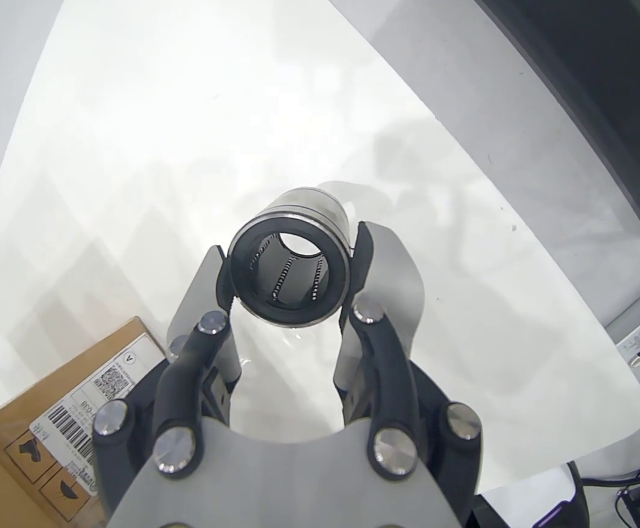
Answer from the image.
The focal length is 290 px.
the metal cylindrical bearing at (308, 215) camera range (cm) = 10
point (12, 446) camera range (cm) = 18
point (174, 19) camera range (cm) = 20
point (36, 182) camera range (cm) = 28
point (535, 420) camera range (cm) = 25
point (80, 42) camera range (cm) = 22
